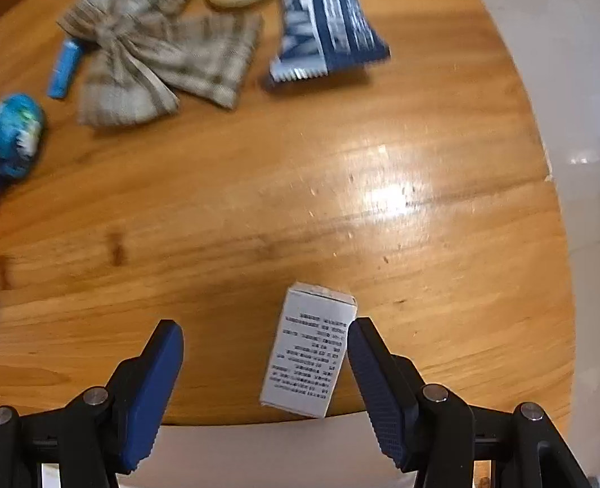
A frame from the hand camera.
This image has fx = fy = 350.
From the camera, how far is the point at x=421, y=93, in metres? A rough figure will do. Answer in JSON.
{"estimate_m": 0.18}
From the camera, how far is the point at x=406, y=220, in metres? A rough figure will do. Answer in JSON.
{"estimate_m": 0.18}
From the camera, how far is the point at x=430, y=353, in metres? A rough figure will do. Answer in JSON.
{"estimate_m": 0.18}
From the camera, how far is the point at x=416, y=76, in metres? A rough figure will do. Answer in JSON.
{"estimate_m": 0.18}
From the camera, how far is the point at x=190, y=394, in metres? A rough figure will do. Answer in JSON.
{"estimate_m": 0.21}
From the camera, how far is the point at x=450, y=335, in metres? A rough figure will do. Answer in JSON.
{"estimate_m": 0.18}
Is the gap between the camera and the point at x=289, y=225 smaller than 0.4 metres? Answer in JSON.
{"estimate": true}
